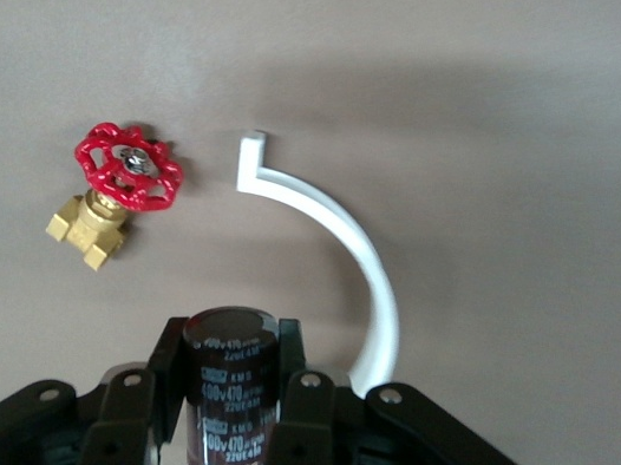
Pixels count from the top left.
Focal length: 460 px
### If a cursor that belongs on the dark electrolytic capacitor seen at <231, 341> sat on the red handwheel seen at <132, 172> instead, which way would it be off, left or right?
Left.

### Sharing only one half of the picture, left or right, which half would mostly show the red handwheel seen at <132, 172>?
Left.

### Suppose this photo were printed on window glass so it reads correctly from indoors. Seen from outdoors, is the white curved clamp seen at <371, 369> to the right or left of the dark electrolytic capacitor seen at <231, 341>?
Left.

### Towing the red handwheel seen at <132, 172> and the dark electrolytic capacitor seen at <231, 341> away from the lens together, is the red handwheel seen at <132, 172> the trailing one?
No.

